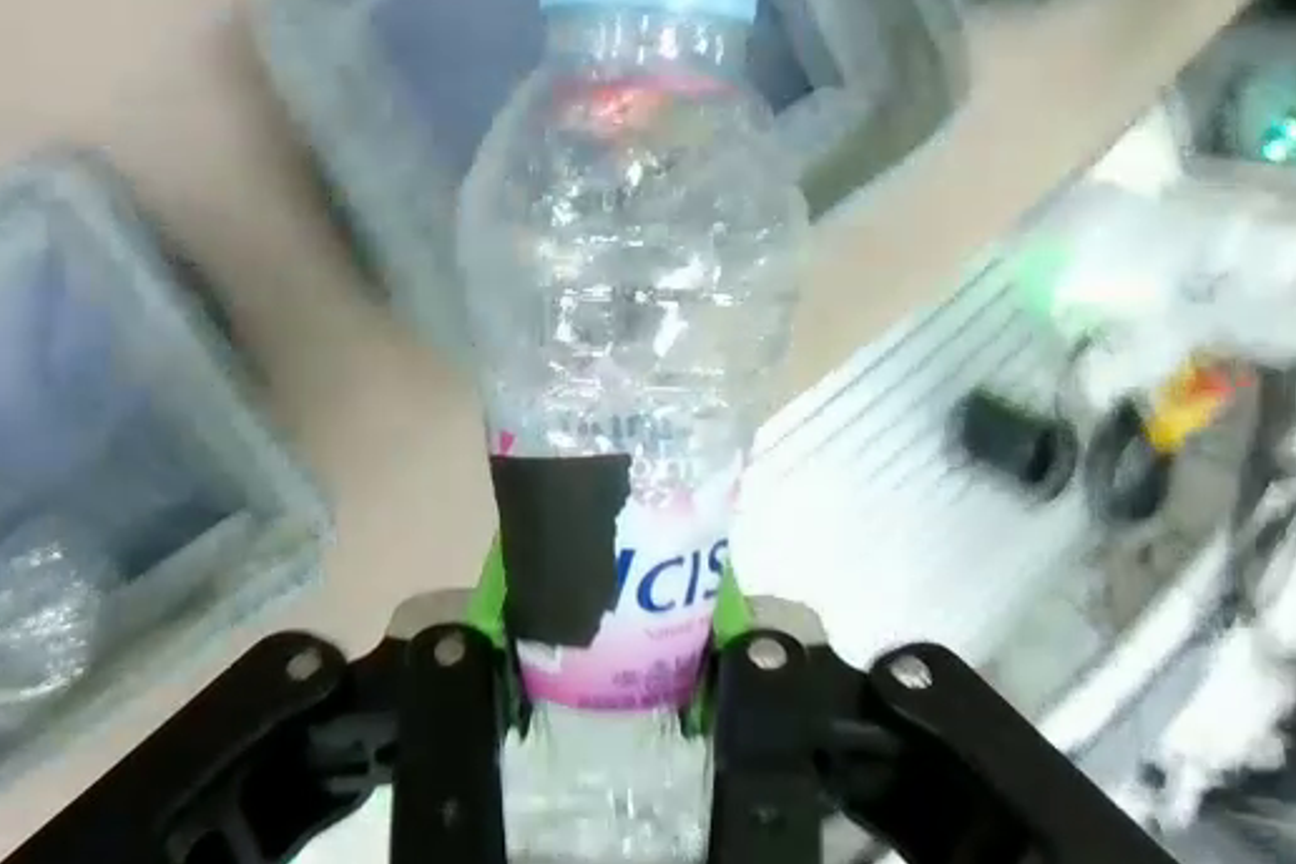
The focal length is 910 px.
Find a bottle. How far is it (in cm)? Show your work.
Position in the image: (634, 217)
Opposite edges: (464, 274), (787, 324)
Apparent size = √((787 − 464)² + (324 − 274)²) = 327 px
True size ≈ 4.1 cm
Depth = focal length × true size ÷ apparent size = 910 × 4.1 ÷ 327 = 11.4 cm
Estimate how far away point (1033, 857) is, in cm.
7.7
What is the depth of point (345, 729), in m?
0.10
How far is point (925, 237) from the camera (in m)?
0.53
